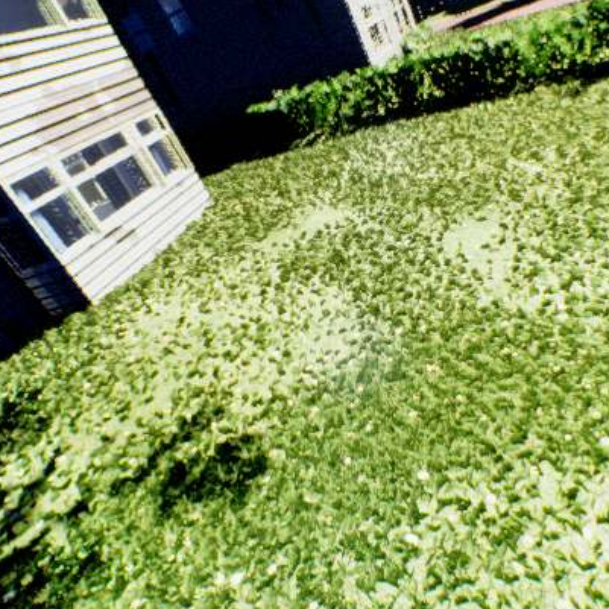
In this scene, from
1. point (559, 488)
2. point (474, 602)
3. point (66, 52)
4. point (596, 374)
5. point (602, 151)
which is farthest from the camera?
point (66, 52)

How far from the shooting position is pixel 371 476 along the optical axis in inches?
163

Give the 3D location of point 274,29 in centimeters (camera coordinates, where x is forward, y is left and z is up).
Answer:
(1741, 113, 1039)

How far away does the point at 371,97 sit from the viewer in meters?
13.9

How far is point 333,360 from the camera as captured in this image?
5629mm

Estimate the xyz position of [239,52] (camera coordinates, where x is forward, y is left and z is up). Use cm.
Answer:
(1846, 253, 995)

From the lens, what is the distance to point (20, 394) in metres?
7.47

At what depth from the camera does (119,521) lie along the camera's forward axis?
4903mm

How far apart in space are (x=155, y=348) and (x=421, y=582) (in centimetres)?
501

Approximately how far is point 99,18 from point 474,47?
29.5 feet

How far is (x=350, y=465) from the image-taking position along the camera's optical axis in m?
4.37

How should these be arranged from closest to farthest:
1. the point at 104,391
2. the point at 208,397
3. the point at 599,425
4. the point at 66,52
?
1. the point at 599,425
2. the point at 208,397
3. the point at 104,391
4. the point at 66,52

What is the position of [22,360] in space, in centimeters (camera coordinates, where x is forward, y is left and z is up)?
(859, 437, -79)

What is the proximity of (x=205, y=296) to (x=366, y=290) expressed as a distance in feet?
9.82

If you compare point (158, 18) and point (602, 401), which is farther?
point (158, 18)

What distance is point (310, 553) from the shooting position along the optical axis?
3.90 metres

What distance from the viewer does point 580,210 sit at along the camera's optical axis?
623cm

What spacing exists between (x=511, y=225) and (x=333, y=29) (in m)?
13.6

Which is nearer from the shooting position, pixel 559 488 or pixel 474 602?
pixel 474 602

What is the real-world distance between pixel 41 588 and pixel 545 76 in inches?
556

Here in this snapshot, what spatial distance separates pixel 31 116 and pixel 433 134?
26.5ft

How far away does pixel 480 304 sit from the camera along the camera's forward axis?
548 cm

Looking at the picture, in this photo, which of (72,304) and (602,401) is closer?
(602,401)
